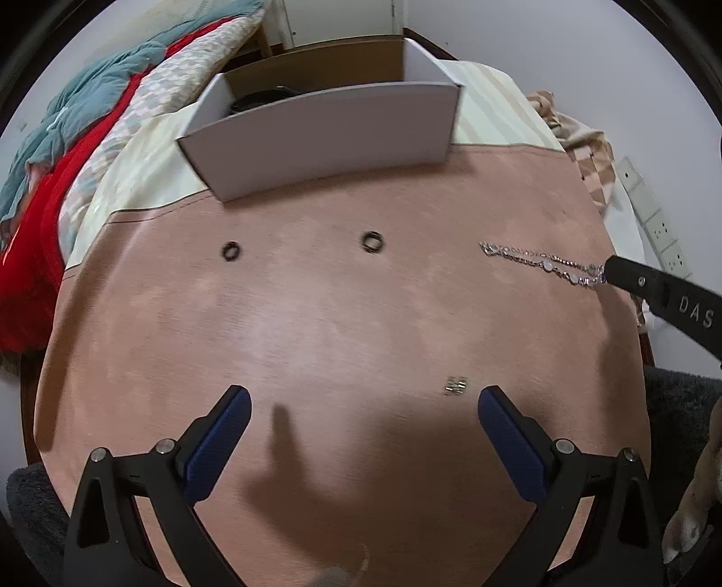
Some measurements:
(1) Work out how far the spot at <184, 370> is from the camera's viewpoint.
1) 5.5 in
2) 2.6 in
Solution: 1
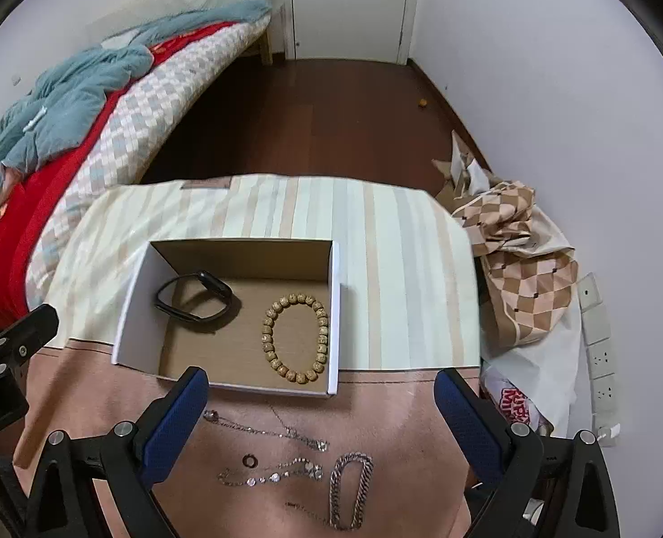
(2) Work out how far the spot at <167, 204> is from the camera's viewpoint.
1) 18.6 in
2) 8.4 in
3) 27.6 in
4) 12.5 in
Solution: 4
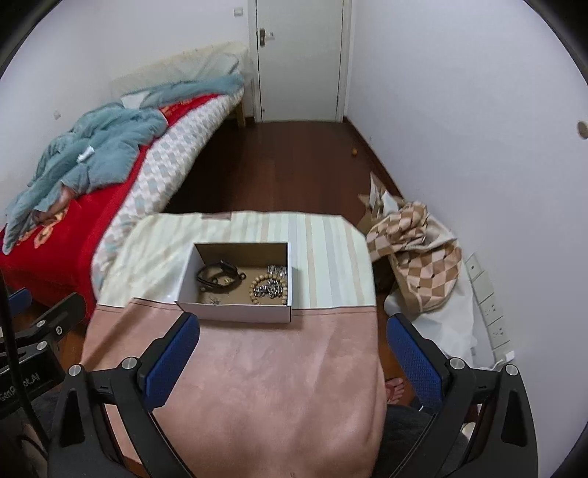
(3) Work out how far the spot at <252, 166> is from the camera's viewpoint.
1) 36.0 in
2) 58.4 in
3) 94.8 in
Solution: 2
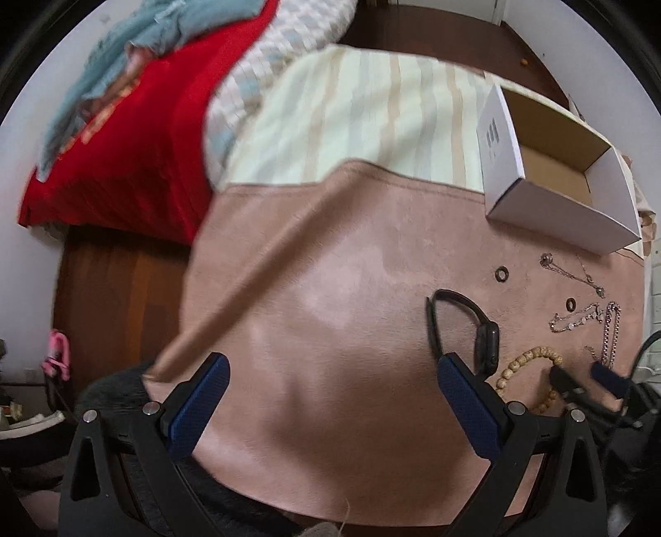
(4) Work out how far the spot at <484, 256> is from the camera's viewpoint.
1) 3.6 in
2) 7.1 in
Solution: 2
